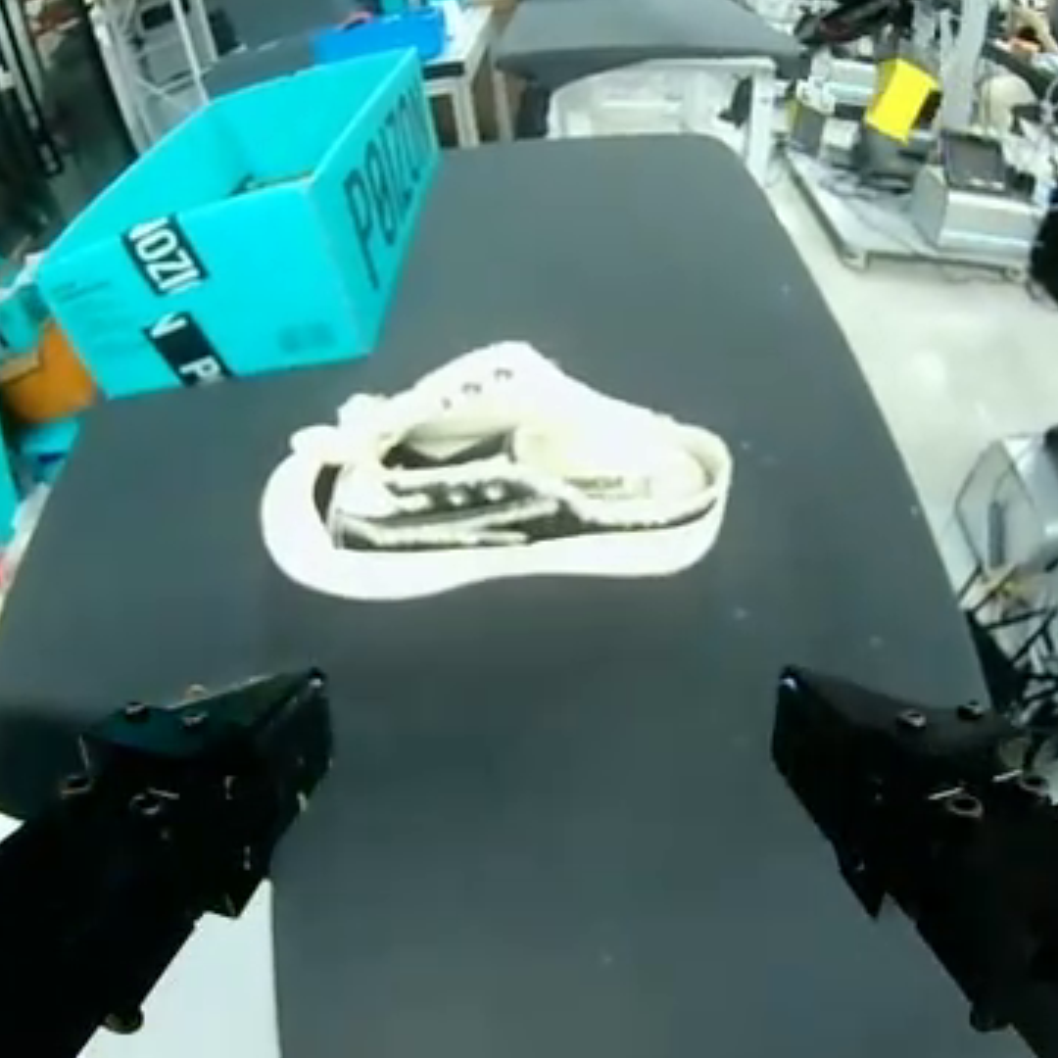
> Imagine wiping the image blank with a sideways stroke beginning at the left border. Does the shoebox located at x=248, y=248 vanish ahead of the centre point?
yes
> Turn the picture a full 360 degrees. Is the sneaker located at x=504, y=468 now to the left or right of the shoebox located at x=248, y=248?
right
